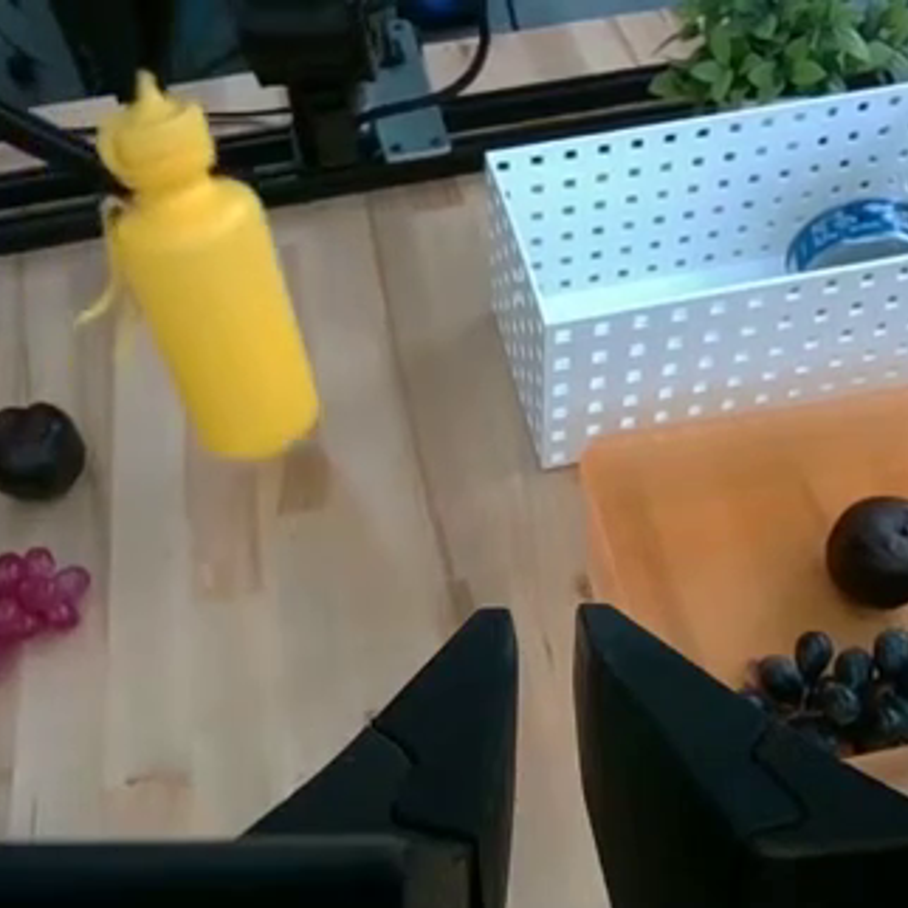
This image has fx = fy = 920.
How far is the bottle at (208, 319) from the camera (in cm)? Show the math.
Physical size ~ 19.0 cm
Endpoints: (138, 84), (250, 457)
Size in the image = sqrt((250 - 138)**2 + (457 - 84)**2) = 389 px
Depth = focal length * physical size / size in the image = 920 * 19.0 / 389 = 44.9 cm
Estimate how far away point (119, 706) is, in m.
0.473
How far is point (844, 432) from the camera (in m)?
0.510
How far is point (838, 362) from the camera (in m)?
0.511
